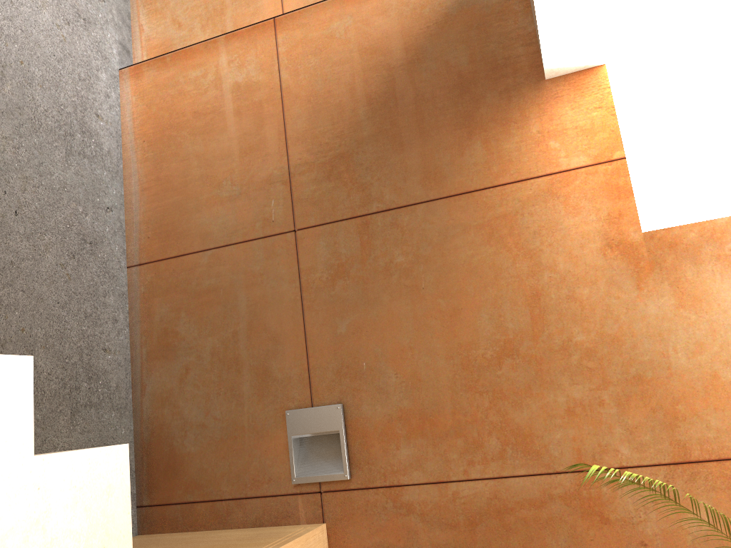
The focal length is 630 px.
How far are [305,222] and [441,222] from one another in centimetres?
53

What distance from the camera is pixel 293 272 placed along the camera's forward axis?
7.96 ft

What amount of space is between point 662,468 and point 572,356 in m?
0.41

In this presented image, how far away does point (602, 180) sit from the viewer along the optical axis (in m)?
2.10

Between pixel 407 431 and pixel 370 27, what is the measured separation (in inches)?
60.8

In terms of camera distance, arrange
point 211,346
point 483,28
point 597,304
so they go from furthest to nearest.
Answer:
1. point 211,346
2. point 483,28
3. point 597,304

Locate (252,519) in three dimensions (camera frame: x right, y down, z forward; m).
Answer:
(-0.41, 0.90, 2.32)

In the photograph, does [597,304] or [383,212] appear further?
[383,212]

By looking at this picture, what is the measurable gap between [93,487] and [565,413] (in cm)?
141

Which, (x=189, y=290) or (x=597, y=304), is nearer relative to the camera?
(x=597, y=304)

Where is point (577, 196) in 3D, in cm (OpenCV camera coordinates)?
(71, -26, 212)

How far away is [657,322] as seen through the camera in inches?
77.7

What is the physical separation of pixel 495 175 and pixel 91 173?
5.32ft

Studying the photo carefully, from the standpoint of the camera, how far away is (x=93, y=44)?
275 cm

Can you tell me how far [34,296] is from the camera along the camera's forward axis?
86.8 inches

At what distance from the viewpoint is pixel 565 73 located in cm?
219

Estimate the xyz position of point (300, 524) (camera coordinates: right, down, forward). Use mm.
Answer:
(-230, 894, 2254)

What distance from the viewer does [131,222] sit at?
8.92ft

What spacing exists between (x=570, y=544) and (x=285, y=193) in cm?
158

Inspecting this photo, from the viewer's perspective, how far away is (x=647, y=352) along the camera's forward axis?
6.46ft

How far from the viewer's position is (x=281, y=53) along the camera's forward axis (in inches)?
102

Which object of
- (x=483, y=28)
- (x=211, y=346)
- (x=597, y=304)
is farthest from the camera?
(x=211, y=346)

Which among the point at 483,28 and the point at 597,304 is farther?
the point at 483,28
